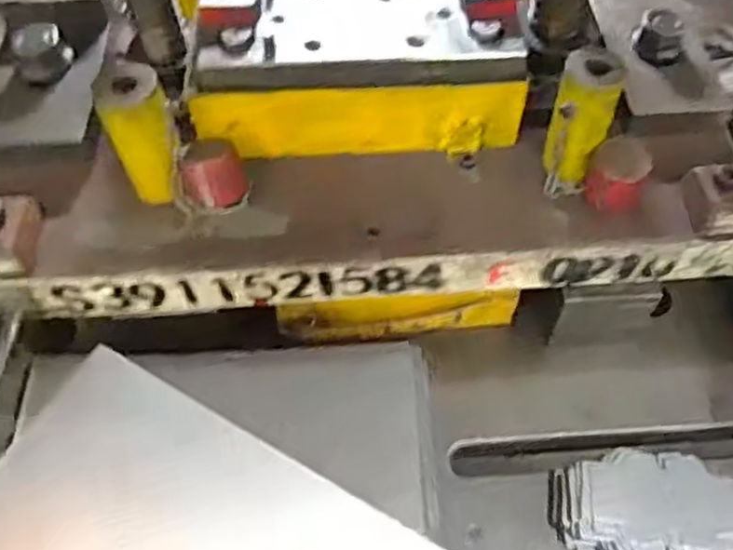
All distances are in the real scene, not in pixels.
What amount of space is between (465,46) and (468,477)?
0.31 m

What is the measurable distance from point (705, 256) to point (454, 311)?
19.1 centimetres

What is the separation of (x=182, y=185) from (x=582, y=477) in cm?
34.5

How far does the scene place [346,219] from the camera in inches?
20.08

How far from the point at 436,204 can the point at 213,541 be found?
10.26 inches

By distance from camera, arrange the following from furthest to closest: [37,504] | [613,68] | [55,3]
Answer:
1. [55,3]
2. [613,68]
3. [37,504]

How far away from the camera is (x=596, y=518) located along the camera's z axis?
19.35 inches

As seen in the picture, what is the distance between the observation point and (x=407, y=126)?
20.47 inches

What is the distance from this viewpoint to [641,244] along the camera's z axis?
495 mm

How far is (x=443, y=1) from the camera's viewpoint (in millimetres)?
501

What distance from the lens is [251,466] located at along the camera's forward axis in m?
0.41

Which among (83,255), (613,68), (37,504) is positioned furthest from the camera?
(83,255)

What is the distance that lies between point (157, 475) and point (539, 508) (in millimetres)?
274

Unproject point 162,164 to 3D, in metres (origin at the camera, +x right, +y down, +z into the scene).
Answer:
(-0.136, -0.075, 0.491)

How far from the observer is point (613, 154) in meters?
0.48

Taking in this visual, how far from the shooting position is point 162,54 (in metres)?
0.54

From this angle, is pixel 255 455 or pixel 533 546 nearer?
pixel 255 455

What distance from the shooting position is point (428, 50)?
1.569ft

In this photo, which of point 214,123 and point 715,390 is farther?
point 715,390

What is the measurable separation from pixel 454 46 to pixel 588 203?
0.15 m

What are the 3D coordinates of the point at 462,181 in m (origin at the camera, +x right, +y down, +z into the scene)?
(0.071, -0.069, 0.519)

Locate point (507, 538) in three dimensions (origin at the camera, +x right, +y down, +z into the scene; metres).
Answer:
(0.101, 0.187, 0.513)

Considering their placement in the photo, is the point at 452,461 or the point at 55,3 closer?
the point at 452,461
